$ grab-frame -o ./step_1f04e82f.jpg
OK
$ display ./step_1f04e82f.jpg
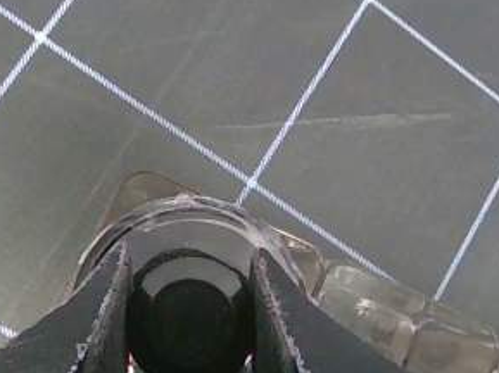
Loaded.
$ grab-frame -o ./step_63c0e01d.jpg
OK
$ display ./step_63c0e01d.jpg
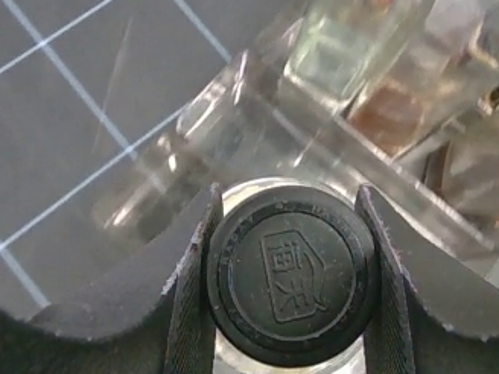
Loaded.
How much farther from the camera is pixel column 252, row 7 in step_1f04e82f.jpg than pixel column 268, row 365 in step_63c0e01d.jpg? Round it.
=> 0.19 m
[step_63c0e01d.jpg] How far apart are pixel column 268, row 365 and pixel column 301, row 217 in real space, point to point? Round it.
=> 0.03 m
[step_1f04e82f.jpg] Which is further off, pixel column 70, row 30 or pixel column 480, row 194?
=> Pixel column 480, row 194
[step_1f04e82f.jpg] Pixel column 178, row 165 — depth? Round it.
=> 0.29 m
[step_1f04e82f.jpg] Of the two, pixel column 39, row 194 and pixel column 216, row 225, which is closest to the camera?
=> Pixel column 216, row 225
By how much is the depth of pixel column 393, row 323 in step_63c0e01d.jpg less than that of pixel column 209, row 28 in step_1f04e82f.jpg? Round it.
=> 0.20 m
